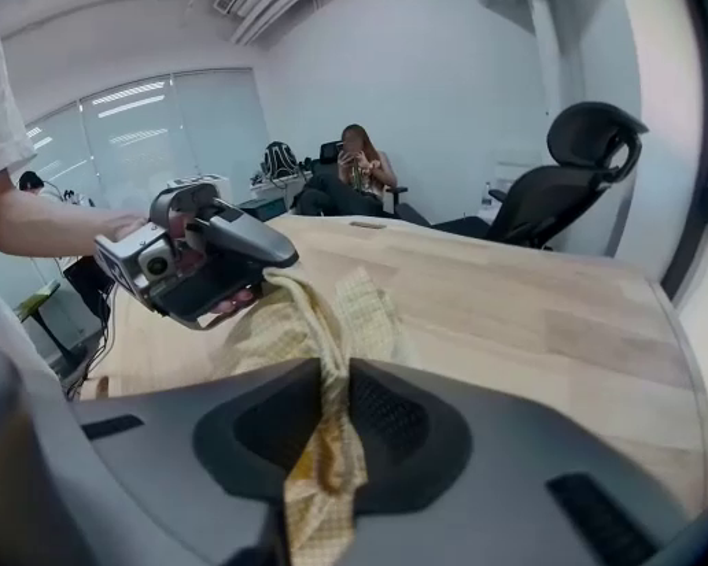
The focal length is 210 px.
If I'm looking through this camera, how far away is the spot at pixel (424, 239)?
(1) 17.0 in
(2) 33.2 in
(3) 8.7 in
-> (1)
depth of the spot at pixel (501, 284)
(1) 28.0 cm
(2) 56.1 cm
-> (1)
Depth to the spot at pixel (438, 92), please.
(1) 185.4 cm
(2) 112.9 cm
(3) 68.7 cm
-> (2)
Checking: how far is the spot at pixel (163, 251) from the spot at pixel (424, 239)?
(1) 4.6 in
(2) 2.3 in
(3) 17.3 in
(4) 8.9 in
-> (3)
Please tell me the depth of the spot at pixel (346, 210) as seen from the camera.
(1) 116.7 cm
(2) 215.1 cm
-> (1)
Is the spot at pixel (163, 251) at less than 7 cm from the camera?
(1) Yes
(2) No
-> (2)
